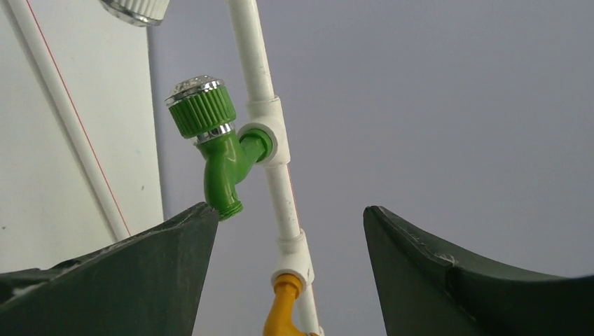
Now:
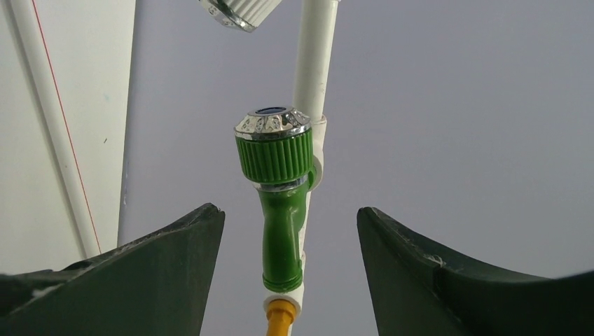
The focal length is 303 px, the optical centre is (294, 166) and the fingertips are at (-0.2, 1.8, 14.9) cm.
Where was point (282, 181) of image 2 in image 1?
[205, 130]
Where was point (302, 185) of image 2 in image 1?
[234, 138]
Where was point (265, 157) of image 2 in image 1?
[184, 112]
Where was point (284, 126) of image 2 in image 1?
[195, 83]
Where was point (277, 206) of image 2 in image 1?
[213, 153]
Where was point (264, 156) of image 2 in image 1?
[183, 111]
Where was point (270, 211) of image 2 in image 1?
[205, 158]
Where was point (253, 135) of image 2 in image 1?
[173, 97]
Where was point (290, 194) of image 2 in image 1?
[220, 141]
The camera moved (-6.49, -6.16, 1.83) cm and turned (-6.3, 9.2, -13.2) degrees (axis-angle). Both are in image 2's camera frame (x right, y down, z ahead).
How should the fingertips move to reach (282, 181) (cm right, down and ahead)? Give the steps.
Same point in image 1: (205, 130)
Lens distortion: small
Corrected for the turn = (205, 130) rotated by (6.3, -9.2, 13.2) degrees = (162, 65)
Parallax in x = 162 - 282 = -120 px
Pixels from centre = 162 - 294 = -132 px
Depth = (focal length · move right - pixels from centre · move ahead) / parallax = (303 · (-6.49) - (-132) · 1.83) / (-120) = (-1966.47 - (-241.56)) / (-120) = -1724.91 / (-120) = 14.4 cm
Right of the camera = (x - centre x) · depth / focal length = (282 - 294) · 14.4 / 303 = -0.6 cm
Down from the camera = (y - centre y) · depth / focal length = (181 - 166) · 14.4 / 303 = 0.7 cm
From the fingertips = (right, down, depth) - fingertips = (-0.6, 0.7, 14.4) - (-0.2, 1.8, 14.9) = (-0.4, -1.1, -0.5) cm
If I closed now, would that point be between the fingertips? maybe
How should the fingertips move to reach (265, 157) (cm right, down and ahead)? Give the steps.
Same point in image 1: (184, 112)
Lens distortion: small
Corrected for the turn = (184, 112) rotated by (6.3, -9.2, 13.2) degrees = (142, 39)
Parallax in x = 142 - 265 = -123 px
Pixels from centre = 142 - 294 = -152 px
Depth = (focal length · move right - pixels from centre · move ahead) / parallax = (303 · (-6.49) - (-152) · 1.83) / (-123) = (-1966.47 - (-278.16)) / (-123) = -1688.31 / (-123) = 13.7 cm
Right of the camera = (x - centre x) · depth / focal length = (265 - 294) · 13.7 / 303 = -1.3 cm
Down from the camera = (y - centre y) · depth / focal length = (157 - 166) · 13.7 / 303 = -0.4 cm
From the fingertips = (right, down, depth) - fingertips = (-1.3, -0.4, 13.7) - (-0.2, 1.8, 14.9) = (-1.1, -2.2, -1.2) cm
If I closed now, would that point be between the fingertips? no
